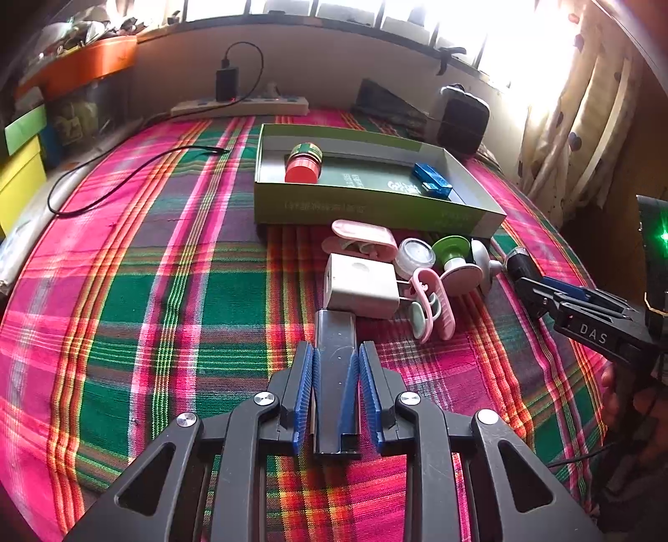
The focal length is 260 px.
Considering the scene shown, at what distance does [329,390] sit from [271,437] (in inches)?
1.71

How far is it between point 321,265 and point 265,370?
0.077 metres

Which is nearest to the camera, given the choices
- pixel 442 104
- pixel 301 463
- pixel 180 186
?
pixel 301 463

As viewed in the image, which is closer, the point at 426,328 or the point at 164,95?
the point at 426,328

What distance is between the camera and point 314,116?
1.319 ft

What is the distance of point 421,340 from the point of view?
0.136 meters

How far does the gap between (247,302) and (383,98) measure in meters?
0.538

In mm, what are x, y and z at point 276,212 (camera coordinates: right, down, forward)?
(-40, -50, 172)

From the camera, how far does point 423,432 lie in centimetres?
6.1

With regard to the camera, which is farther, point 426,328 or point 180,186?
point 180,186

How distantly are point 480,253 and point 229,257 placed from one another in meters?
0.178

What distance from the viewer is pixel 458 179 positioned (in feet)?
0.917

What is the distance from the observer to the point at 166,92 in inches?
13.67

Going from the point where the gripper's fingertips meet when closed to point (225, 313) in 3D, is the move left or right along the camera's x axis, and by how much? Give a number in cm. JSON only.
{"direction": "left", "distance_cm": 6.0}

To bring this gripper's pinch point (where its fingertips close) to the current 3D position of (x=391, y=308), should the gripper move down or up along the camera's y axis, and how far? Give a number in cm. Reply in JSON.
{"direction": "up", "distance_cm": 2.1}

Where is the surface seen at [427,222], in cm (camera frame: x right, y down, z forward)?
(8.1, -5.2, 20.7)

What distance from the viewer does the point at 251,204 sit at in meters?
0.197

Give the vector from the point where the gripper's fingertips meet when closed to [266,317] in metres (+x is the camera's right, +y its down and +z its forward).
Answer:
(-0.036, -0.016, 0.007)

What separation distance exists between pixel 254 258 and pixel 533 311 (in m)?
0.231

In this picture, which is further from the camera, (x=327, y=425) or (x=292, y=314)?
(x=292, y=314)

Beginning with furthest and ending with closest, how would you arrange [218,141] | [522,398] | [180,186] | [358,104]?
1. [358,104]
2. [218,141]
3. [180,186]
4. [522,398]

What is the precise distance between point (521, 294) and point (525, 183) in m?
0.536

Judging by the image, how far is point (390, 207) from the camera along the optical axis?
0.614ft

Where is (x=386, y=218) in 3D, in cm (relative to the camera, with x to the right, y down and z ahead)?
(4.2, -5.1, 19.5)

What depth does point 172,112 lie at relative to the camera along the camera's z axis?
0.313 m

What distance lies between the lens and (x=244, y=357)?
0.121 meters

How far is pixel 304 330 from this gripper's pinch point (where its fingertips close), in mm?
19
